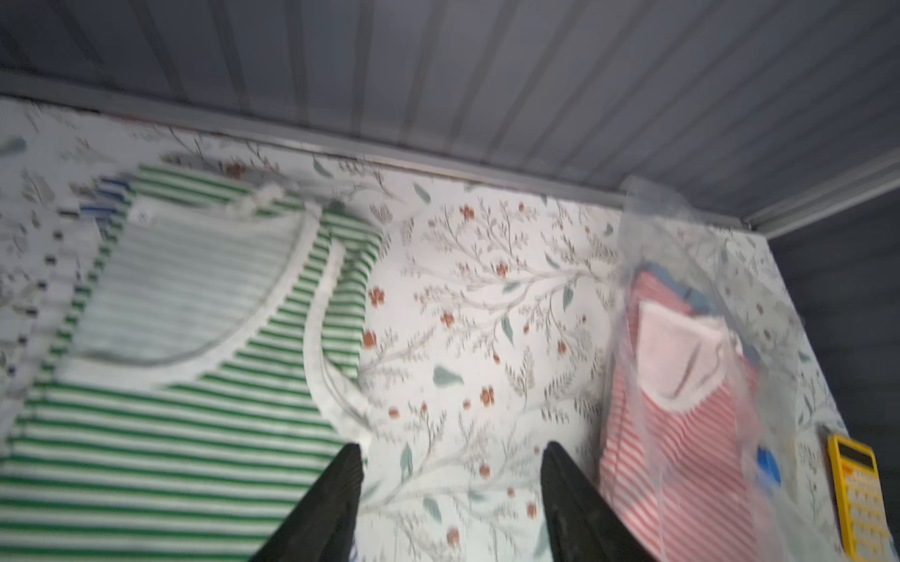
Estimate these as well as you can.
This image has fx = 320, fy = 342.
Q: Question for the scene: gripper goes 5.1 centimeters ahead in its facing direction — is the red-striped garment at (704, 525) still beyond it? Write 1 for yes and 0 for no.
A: 1
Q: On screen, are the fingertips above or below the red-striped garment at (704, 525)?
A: Above.
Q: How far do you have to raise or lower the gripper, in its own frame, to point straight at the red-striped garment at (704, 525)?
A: Down: 25.5 centimeters.
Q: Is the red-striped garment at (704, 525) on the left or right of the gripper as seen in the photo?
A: Right.
